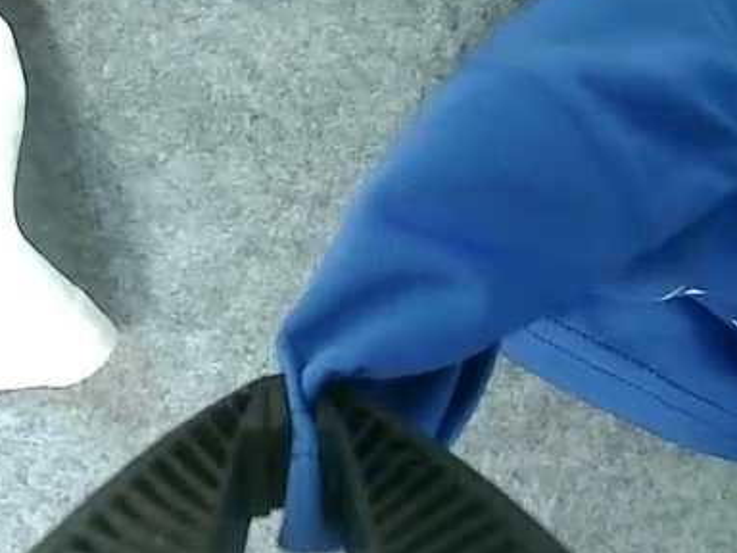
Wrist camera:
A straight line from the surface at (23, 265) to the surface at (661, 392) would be 16.7cm long.
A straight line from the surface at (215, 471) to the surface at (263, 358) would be 15.0cm long.
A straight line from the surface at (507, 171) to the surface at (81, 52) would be 15.4cm long.
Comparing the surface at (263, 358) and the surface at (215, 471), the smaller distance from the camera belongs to the surface at (215, 471).
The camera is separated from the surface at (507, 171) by 14.2cm.
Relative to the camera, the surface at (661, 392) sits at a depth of 21.9cm.
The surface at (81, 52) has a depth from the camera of 24.5cm.
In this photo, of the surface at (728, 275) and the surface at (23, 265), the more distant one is the surface at (23, 265).
